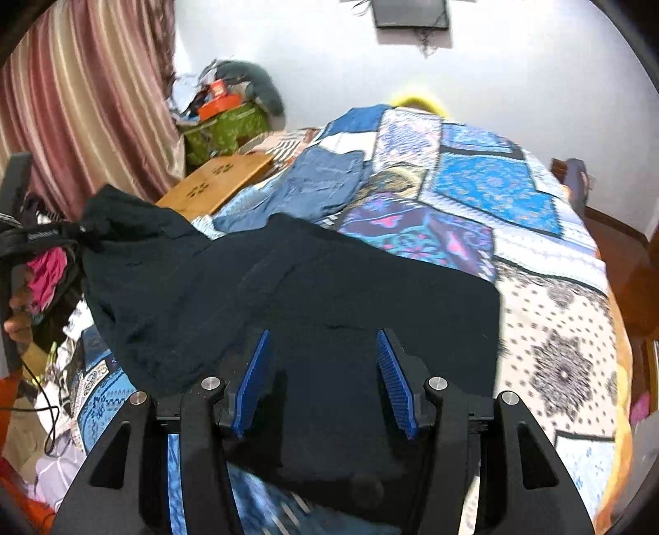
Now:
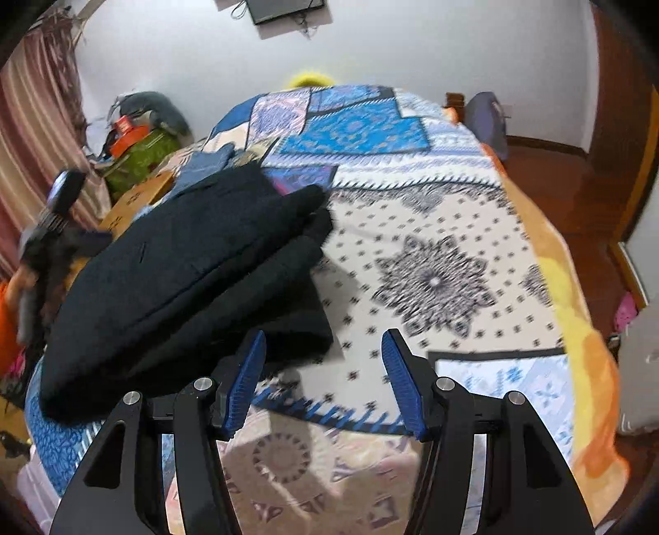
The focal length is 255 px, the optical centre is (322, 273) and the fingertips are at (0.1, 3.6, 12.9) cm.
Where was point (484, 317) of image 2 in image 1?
[584, 408]
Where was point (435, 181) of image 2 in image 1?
[571, 279]
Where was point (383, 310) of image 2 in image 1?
[535, 392]
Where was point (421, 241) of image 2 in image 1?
[560, 337]
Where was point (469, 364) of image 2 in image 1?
[571, 441]
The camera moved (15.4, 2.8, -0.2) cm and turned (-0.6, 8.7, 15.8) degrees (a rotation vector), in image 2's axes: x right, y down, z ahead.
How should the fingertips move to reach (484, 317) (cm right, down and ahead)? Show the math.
In image 1: (584, 408)
Lens distortion: too large to triangulate
Depth ≈ 16.7 cm
Right of the camera ≈ 12.6 cm
Down from the camera ≈ 3.5 cm
Offset = (right, down, depth) - fingertips = (12.6, 3.5, 16.7) - (0.1, 3.6, 12.9) = (12.5, -0.1, 3.8) cm
Between the fingers? no
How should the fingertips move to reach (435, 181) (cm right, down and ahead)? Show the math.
In image 1: (571, 279)
Lens distortion: too large to triangulate
Depth ≈ 27.4 cm
Right of the camera ≈ 13.8 cm
Down from the camera ≈ -11.2 cm
Offset = (right, down, depth) - fingertips = (13.8, -11.2, 27.4) - (0.1, 3.6, 12.9) = (13.7, -14.8, 14.5) cm
Between the fingers? no
